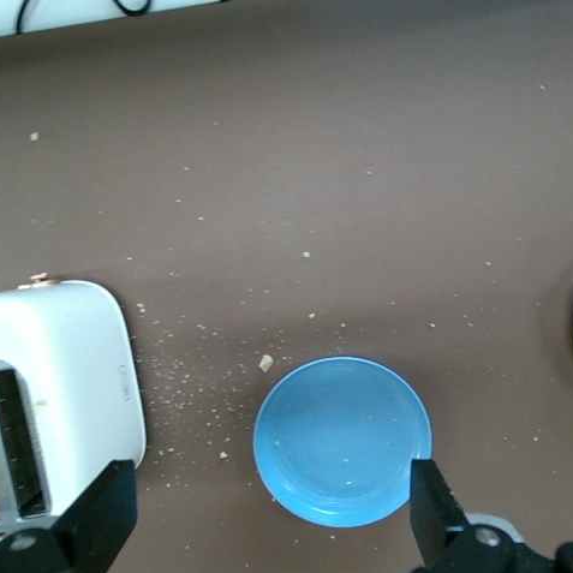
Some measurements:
(1) To drop the toaster out of the shot soonest, which way should the camera pan, right or left?
Solution: right
(2) Which side of the frame, left or right, holds the toaster?
Solution: left
